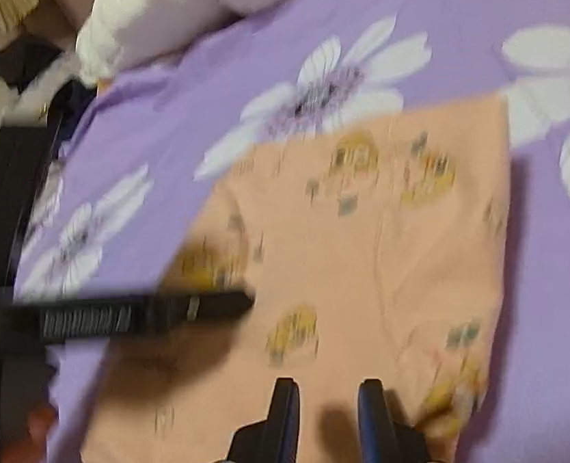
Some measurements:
### 30 cm: is point <477, 160> farther than that from the camera?
No

### Does the gap between the lens and point <390, 54> exceed 16 cm?
Yes

### What is the Euclidean distance between point <92, 137> and point <400, 33>? [cm]
54.0 cm

### What's the camera-distance offset of point <143, 60> beyond point <208, 430>? [cm]
50.6 cm

